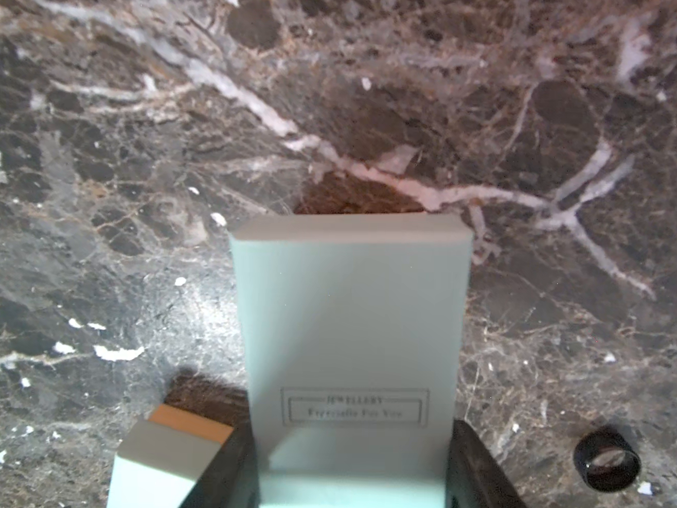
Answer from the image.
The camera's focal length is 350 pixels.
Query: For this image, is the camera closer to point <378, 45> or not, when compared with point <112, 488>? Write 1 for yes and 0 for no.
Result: 1
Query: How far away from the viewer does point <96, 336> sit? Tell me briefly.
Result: Approximately 14.6 cm.
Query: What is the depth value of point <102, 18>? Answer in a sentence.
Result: It's roughly 10.8 cm from the lens.
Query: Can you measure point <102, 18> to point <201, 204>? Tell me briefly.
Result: Around 6.0 cm, point to point.
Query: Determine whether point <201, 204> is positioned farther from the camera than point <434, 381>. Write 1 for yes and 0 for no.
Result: 1
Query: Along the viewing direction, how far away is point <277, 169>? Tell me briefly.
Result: About 11.9 cm from the camera.
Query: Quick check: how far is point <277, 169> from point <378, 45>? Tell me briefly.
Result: About 4.9 cm.
